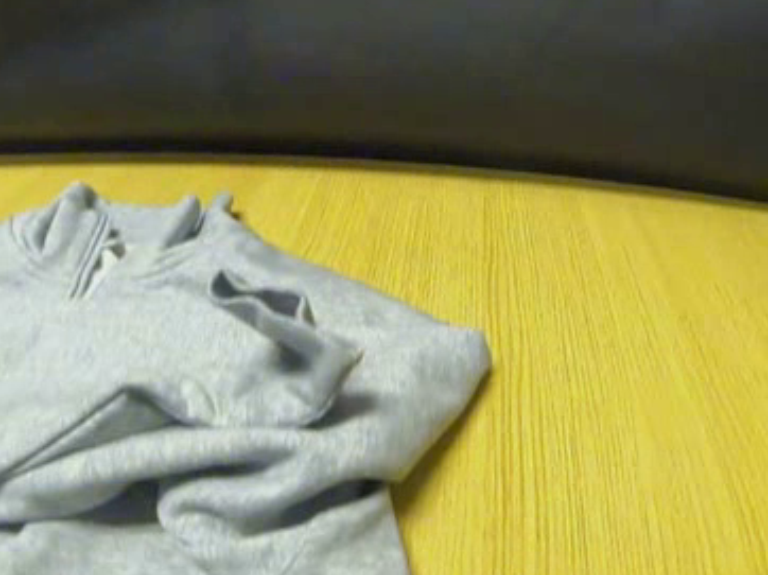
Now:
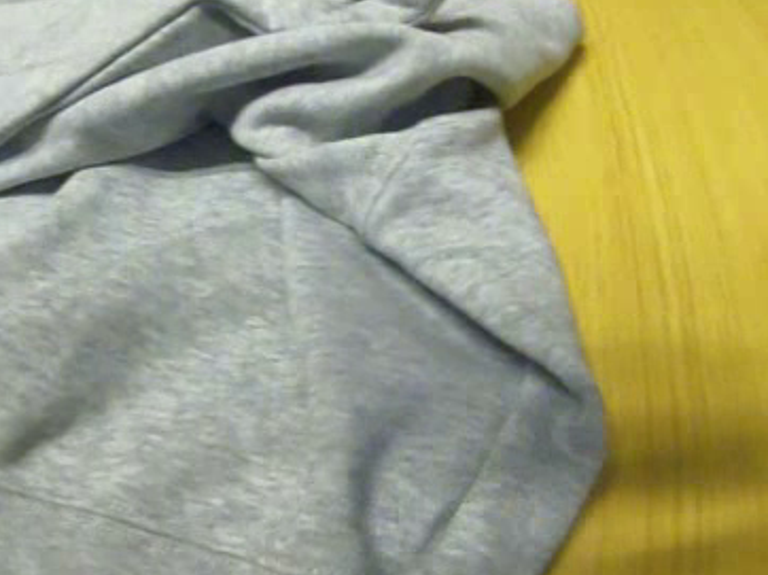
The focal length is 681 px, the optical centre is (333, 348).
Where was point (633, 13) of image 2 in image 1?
[548, 312]
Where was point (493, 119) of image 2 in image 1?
[379, 504]
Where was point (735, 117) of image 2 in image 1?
[628, 437]
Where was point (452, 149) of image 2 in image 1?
[338, 544]
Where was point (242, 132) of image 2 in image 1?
[165, 517]
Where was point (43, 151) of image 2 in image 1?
[0, 505]
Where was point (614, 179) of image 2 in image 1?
[495, 532]
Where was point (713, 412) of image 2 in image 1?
out of view
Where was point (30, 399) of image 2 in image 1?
out of view
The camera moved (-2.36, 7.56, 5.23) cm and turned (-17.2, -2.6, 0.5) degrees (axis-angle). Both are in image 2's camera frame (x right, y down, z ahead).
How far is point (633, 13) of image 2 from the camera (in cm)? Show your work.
Match in image 1: (548, 312)
Lens distortion: too large to triangulate
Depth ≈ 32.5 cm
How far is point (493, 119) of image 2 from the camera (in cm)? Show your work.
Match in image 1: (379, 504)
Lens distortion: too large to triangulate
Depth ≈ 21.3 cm
